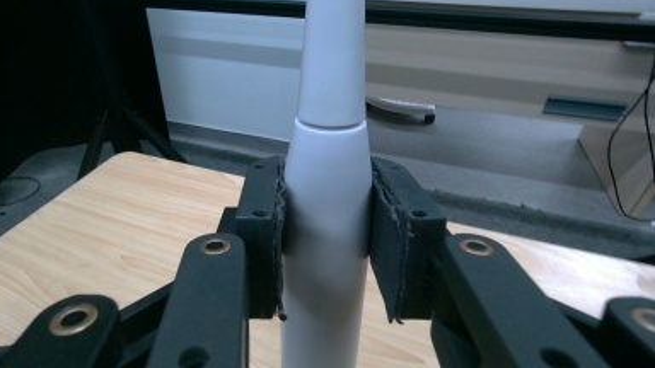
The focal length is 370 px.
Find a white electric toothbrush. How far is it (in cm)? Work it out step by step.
Position in the image: (326, 172)
Edges: (287, 162), (369, 164)
Size in pixels = sqrt((369 - 287)^2 + (164 - 162)^2) = 82 px
True size ≈ 2.0 cm
Distance from the camera = focal length * true size / size in pixels = 370 * 2.0 / 82 = 9.0 cm
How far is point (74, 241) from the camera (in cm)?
43.1
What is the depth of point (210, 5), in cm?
103.0
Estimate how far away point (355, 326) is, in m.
0.11
